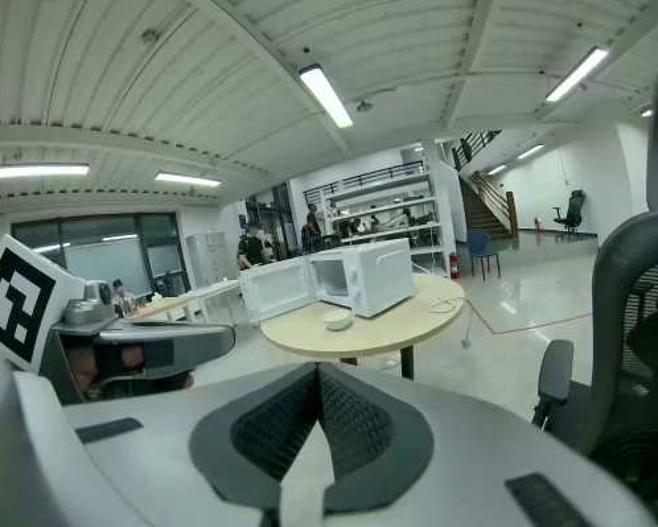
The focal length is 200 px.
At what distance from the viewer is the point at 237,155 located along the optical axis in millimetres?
3070

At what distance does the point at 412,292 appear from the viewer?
0.84m

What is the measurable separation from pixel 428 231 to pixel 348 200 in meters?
1.65

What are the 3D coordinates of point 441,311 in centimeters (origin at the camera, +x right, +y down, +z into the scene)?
(40.1, 16.9, 65.1)

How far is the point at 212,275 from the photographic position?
4.20 m

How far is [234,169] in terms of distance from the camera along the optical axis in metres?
3.31

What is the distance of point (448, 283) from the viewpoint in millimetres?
913

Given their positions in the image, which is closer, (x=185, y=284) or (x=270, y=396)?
(x=270, y=396)

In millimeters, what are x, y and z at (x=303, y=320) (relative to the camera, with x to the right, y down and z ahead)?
(-111, 247, 842)

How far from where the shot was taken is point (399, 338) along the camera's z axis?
1.791 ft

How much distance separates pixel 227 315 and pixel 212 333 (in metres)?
4.23

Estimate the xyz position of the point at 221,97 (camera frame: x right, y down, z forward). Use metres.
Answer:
(-1.179, -1.857, 1.647)

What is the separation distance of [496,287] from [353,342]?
295.5 cm

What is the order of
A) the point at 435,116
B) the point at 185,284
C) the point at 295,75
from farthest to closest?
the point at 185,284 → the point at 435,116 → the point at 295,75

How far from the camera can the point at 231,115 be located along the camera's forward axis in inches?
79.59

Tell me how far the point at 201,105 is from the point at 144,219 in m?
3.26

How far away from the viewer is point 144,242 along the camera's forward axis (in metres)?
3.36

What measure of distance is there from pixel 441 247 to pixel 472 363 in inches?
98.23

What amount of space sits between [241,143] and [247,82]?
1.30 m

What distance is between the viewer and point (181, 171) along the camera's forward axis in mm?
2908

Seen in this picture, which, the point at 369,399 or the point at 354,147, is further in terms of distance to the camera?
the point at 354,147

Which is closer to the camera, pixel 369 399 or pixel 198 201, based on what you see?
pixel 369 399

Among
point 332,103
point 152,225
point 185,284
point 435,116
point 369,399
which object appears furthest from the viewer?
point 185,284
